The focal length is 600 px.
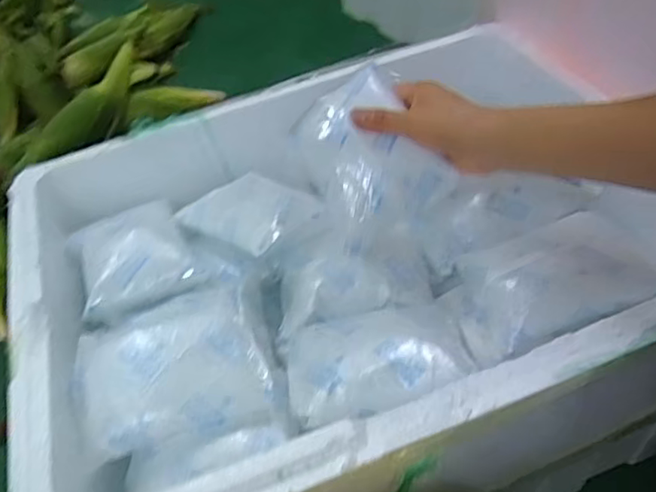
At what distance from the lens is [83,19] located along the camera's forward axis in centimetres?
174.1

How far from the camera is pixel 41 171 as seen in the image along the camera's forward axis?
0.647m

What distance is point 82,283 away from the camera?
2.004ft

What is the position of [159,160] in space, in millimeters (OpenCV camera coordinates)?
(-189, -96, 668)

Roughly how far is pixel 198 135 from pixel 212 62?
88.3 centimetres

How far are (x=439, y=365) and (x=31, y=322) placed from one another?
330 mm

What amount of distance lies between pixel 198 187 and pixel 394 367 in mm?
352

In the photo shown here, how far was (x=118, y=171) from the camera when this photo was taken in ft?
2.160

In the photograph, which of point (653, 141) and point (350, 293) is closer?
point (653, 141)

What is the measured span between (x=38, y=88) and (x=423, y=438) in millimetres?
1050

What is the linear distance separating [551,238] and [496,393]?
19.9 cm

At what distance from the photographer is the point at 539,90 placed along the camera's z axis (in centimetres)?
67.4

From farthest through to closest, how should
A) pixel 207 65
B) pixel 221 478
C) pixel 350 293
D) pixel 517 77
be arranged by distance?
pixel 207 65 > pixel 517 77 > pixel 350 293 > pixel 221 478

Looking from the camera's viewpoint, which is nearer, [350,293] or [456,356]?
[456,356]

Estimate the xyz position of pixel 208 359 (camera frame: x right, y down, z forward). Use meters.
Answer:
(-0.094, 0.088, 0.466)

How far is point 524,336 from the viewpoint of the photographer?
492 mm

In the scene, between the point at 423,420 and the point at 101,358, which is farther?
the point at 101,358

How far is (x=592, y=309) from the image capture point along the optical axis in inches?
19.38

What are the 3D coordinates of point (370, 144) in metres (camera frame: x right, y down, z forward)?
(0.037, -0.089, 0.524)

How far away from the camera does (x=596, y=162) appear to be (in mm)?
430

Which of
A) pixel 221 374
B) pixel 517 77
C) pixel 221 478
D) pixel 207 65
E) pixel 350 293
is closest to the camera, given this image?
pixel 221 478

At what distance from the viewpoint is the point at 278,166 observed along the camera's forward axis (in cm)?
70.6

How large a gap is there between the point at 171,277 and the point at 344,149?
0.205 m
